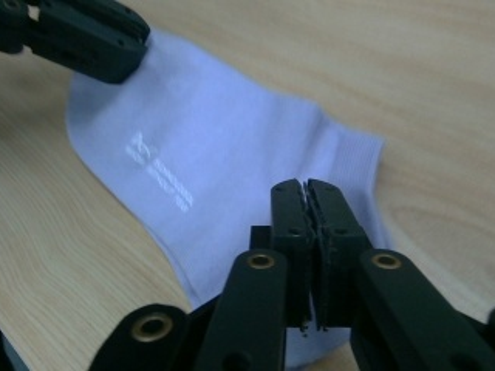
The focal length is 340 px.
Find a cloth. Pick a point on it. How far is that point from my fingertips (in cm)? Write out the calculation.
Where the fingertips would meet: at (299, 204), depth ≈ 11.2 cm
Cloth: at (191, 138), depth ≈ 15.8 cm
Ahead = object depth - fingertip depth = 15.8 - 11.2 = 4.6 cm
Right of the fingertips ≈ -4.7 cm
Down from the fingertips ≈ -2.9 cm
Total distance = sqrt(ahead^2 + right^2 + down^2) = sqrt(4.6^2 + (-4.7)^2 + (-2.9)^2) = 7.2 cm
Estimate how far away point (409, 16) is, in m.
0.178
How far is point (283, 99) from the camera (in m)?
0.155
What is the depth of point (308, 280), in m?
0.077
